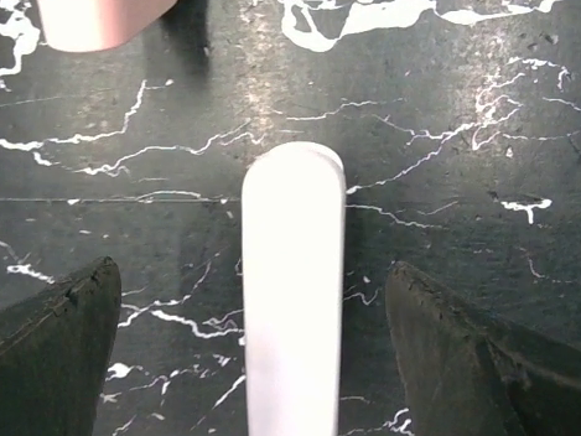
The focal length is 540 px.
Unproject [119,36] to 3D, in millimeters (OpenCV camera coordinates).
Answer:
(-43, -46, 131)

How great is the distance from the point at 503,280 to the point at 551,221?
0.026 metres

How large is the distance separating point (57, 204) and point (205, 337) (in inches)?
3.02

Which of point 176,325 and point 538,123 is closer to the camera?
point 538,123

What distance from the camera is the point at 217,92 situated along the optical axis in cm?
19.2

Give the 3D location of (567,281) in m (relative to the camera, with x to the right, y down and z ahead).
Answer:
(0.096, 0.022, 0.192)

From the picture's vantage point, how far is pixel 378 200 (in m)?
0.193

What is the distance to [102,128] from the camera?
0.646 ft

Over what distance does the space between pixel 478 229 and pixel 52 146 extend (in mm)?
160

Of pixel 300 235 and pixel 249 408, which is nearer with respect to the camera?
pixel 300 235

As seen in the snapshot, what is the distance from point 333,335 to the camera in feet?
0.509

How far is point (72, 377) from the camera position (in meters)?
0.109

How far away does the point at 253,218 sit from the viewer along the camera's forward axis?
0.493 feet

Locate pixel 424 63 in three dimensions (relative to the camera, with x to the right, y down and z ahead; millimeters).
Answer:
(46, -53, 185)

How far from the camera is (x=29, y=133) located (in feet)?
0.654

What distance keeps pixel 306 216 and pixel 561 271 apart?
0.102m

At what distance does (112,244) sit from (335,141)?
0.093 m

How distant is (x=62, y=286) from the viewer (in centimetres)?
11.5

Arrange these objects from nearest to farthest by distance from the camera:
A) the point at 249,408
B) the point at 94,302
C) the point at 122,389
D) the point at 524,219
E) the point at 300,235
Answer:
the point at 94,302, the point at 300,235, the point at 249,408, the point at 524,219, the point at 122,389

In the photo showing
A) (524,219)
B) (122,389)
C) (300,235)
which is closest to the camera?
(300,235)

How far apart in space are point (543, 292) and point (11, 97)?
208mm

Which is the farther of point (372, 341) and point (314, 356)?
point (372, 341)

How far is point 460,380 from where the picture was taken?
0.319 feet
